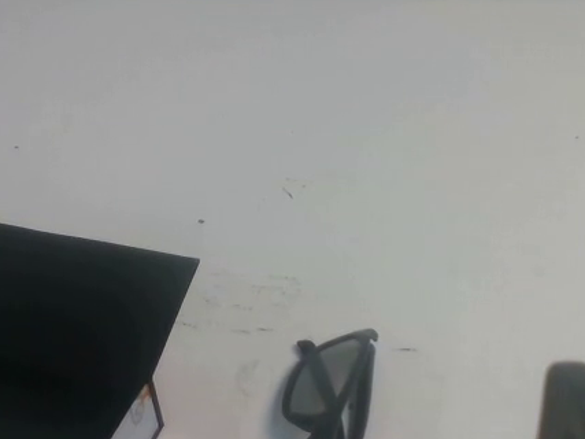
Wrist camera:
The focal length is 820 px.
Input: I'm wondering how far pixel x=473, y=158 is from pixel x=28, y=264.
[A] 30.8 centimetres
[B] 20.8 centimetres
[C] 67.5 centimetres
[D] 45.6 centimetres
Output: [A] 30.8 centimetres
Input: Taking pixel x=354, y=336 as the reference, how far behind it is pixel x=244, y=78 in depth?
[A] 23.8 centimetres
[B] 45.5 centimetres
[C] 6.6 centimetres
[D] 12.5 centimetres
Output: [A] 23.8 centimetres
Input: Judging by depth only, is pixel x=434, y=192 nearer to the viewer than pixel x=414, y=379?
[A] No
[B] Yes
Output: [A] No
